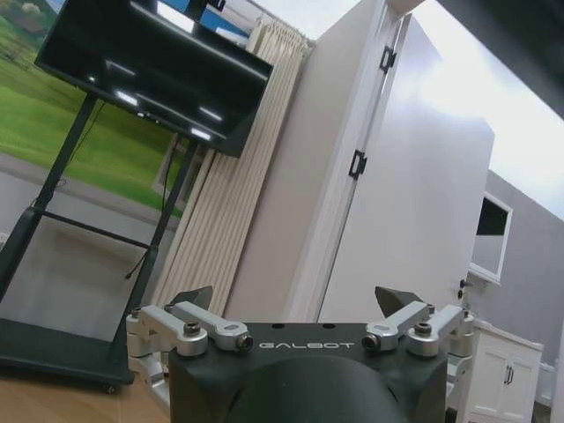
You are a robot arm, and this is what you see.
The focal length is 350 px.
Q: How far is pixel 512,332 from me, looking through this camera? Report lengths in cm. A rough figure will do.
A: Depth: 309 centimeters.
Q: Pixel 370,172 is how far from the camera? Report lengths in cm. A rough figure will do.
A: Estimated at 150 centimeters.
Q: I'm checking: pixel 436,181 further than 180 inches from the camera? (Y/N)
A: N
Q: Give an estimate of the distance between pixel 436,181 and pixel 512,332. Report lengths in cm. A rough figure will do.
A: Just about 218 centimeters.
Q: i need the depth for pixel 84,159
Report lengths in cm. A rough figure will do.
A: Somewhere near 171 centimeters.
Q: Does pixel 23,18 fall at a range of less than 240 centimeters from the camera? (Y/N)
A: Y
